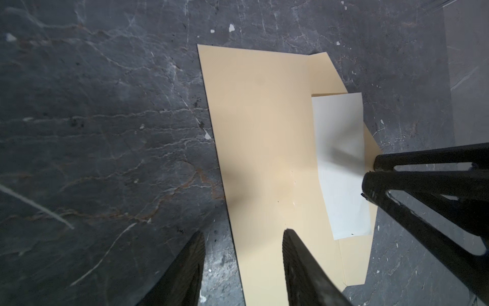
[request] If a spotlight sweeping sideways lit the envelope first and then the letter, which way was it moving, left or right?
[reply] right
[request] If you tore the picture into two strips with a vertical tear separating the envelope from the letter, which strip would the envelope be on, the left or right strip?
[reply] left
